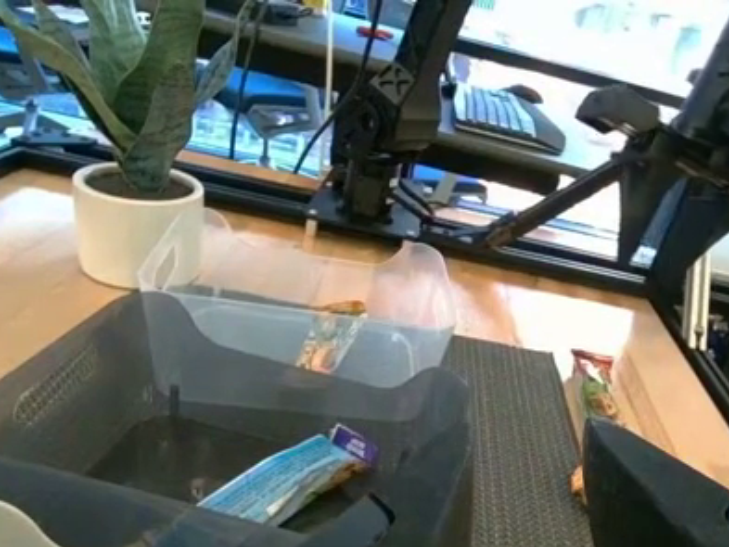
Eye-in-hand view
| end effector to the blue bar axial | 17.3 centimetres |
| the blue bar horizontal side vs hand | Left |
